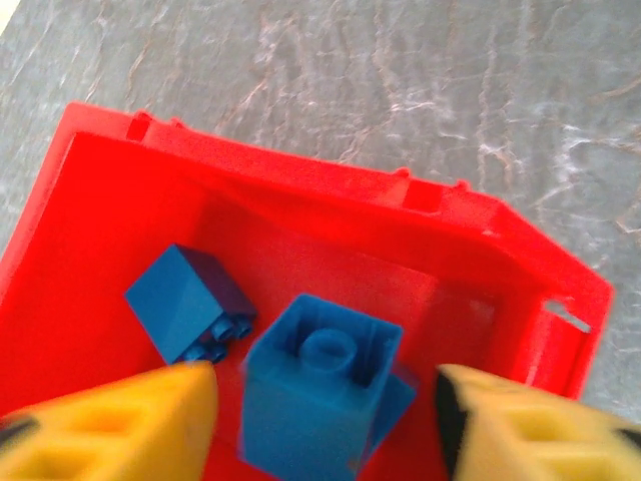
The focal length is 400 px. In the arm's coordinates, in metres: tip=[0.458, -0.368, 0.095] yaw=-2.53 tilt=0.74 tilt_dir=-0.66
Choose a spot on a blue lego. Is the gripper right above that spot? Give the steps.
Blue lego: at (315, 385)
Spot straight below the gripper: (322, 386)
Error right in the image ~ -0.002 m
Error up in the image ~ 0.000 m
Image right, in the arm's axes = (cos(yaw), sin(yaw)) = (cos(-2.53), sin(-2.53)) = (-0.819, -0.574)
Image up, in the arm's axes = (-sin(yaw), cos(yaw)) = (0.574, -0.819)
Move = error right * image right + error up * image up = -0.002 * (-0.819, -0.574) + 0.000 * (0.574, -0.819) = (0.002, 0.001) m
Goal = tip + move = (0.458, -0.368) + (0.002, 0.001) = (0.460, -0.367) m
Distance to move = sqrt(0.002**2 + 0.001**2) = 0.002 m
Lined up (within 0.02 m)? 0.002 < 0.02, so yes
